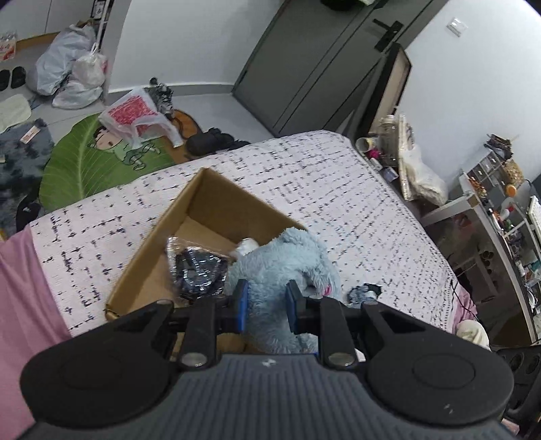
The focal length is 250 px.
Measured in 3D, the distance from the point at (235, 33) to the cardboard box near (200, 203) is 1.38 meters.
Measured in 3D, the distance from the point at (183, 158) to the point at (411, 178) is 0.96 meters.
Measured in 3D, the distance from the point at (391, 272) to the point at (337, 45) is 1.23 meters.
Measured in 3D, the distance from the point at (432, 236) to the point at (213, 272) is 1.10 meters.
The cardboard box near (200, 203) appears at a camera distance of 0.33 meters.
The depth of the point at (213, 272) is 0.29 meters.
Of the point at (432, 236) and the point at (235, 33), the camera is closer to the point at (432, 236).
